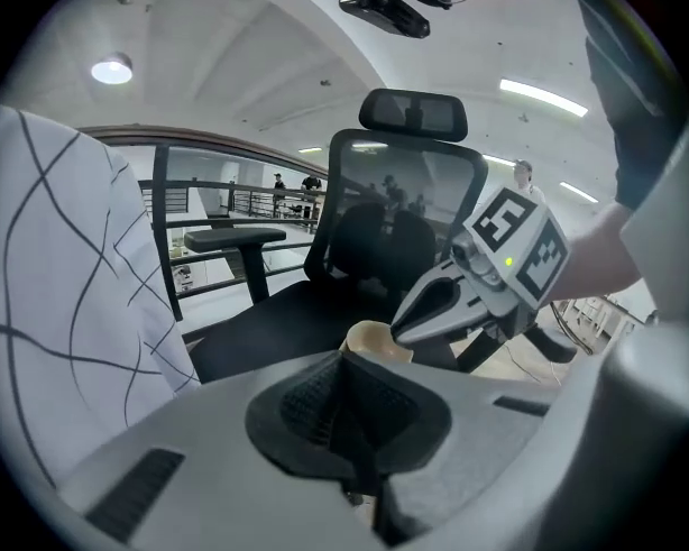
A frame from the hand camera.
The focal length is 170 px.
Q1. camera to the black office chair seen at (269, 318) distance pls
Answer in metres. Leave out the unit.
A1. 0.346

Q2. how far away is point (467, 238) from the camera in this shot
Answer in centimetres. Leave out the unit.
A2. 14.4

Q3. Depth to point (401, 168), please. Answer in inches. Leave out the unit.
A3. 17.9

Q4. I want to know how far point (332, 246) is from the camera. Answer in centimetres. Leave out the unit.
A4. 53.6

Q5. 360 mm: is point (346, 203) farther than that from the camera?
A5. yes

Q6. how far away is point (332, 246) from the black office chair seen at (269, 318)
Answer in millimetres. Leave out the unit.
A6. 295

